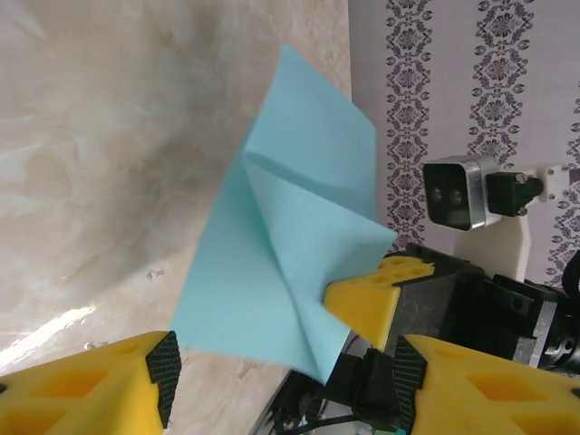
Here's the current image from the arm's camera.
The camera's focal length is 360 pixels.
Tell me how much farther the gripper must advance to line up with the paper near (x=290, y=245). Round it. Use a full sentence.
To be level with the paper near (x=290, y=245), the gripper must still advance 9 cm.

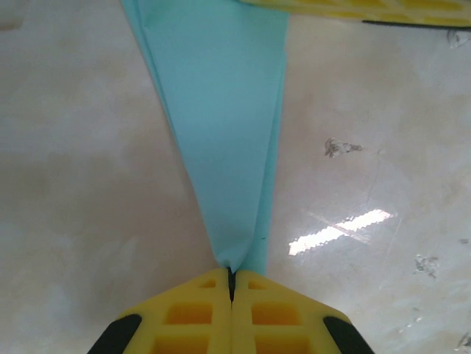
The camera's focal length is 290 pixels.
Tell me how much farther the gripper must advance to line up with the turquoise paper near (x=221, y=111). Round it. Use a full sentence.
To be level with the turquoise paper near (x=221, y=111), the gripper must still advance 2 cm.

